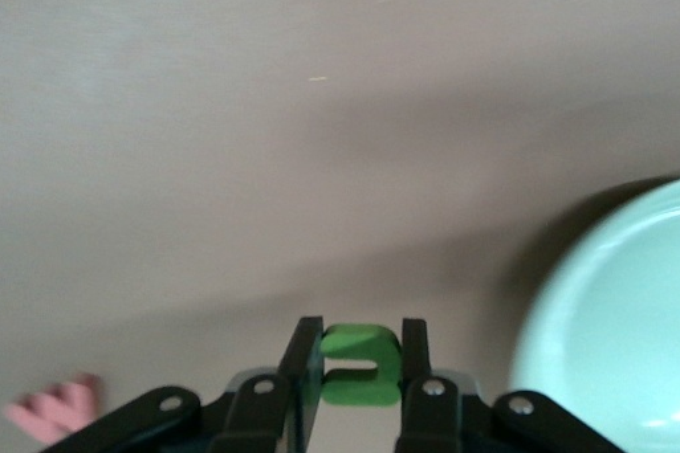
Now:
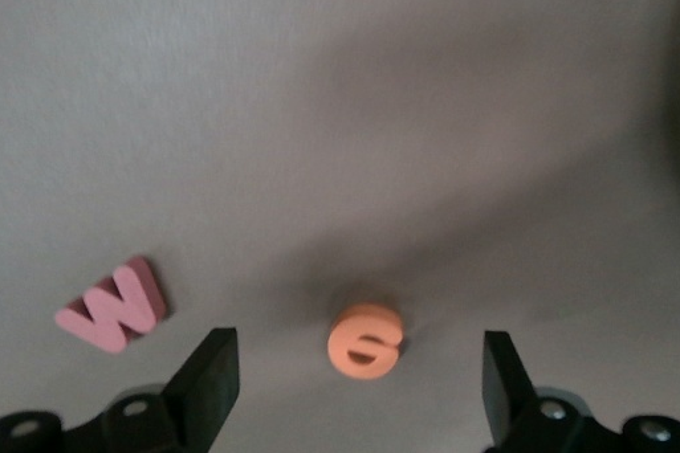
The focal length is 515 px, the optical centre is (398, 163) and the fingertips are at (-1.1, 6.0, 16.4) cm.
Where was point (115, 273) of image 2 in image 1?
[66, 387]
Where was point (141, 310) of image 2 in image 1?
[77, 416]
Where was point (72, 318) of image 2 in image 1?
[17, 411]
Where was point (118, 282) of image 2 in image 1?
[66, 394]
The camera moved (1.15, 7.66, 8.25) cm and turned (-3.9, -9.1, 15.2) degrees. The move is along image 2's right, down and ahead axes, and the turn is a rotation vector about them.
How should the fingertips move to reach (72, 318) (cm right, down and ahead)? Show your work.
Same point in image 1: (17, 411)
Lens distortion: small
Without the rotation = (17, 411) rotated by (3.9, 9.1, -15.2) degrees = (202, 421)
Shift in x = 202 − 72 = 130 px
Pixels from centre = 202 − 398 = -196 px
Depth = (focal length × move right − pixels from centre × move ahead) ÷ shift = (515 × 1.15 − (-196) × 8.25) ÷ 130 = (592.25 − (-1617)) ÷ 130 = 2209.25 ÷ 130 = 17.0 cm
Right of the camera ≈ -10.9 cm
Down from the camera ≈ 5.2 cm
Offset = (right, down, depth) − fingertips = (-10.9, 5.2, 17.0) − (-1.1, 6.0, 16.4) = (-9.8, -0.8, 0.6) cm
Is that point where the fingertips would close? no
